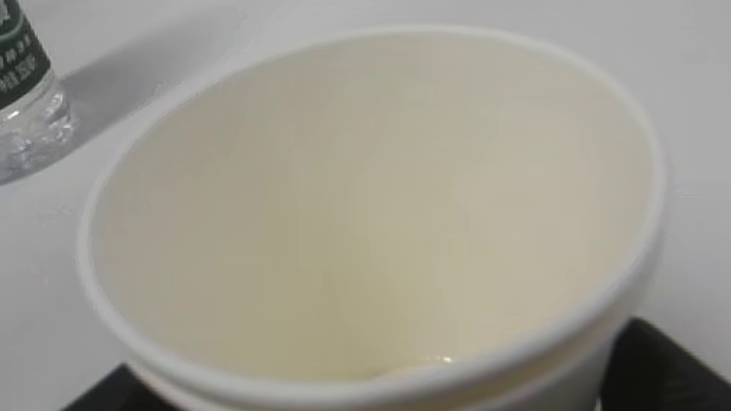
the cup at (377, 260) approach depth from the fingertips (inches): 0.9
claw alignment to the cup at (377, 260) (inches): 0.2 to the left, then 0.3 up
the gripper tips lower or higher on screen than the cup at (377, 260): lower
